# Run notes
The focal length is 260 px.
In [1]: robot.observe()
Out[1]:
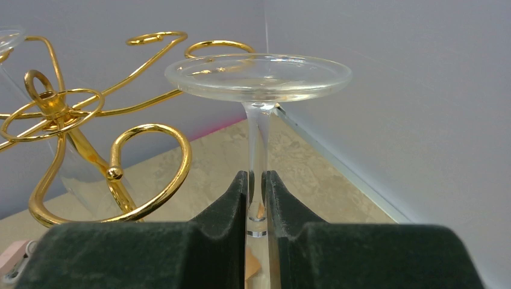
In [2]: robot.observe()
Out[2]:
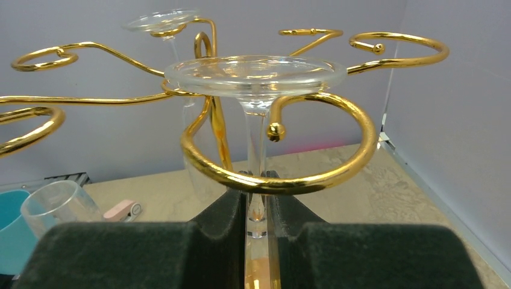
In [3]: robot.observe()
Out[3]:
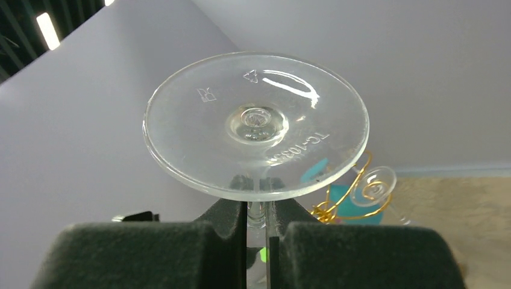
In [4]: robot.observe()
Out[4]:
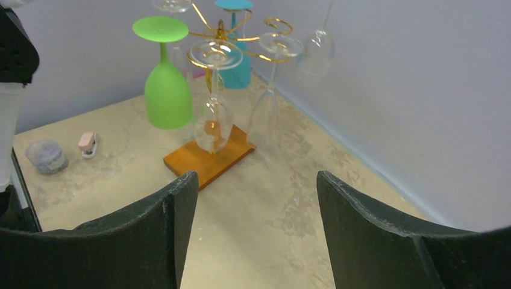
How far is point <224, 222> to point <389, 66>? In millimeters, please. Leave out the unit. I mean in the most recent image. 510
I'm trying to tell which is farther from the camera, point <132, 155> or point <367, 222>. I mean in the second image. point <132, 155>
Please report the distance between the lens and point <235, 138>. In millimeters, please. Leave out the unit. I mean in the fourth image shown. 705
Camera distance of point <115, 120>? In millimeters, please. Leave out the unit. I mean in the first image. 539
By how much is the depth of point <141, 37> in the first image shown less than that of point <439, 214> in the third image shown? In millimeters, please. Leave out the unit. 162
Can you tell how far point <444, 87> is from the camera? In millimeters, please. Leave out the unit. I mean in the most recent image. 530
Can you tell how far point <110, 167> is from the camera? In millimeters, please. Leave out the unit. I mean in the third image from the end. 627
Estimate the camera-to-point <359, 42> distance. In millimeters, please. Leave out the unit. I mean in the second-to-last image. 555
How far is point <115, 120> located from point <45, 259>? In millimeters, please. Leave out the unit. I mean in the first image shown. 582
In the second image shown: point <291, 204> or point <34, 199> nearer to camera point <291, 204>
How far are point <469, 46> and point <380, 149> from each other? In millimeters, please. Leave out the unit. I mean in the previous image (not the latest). 393
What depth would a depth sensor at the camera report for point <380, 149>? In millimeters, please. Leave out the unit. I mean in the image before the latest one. 796
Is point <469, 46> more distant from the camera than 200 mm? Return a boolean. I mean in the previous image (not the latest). true
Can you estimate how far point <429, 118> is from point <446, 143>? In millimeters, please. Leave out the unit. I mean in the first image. 38
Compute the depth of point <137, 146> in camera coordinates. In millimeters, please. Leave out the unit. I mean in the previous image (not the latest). 648
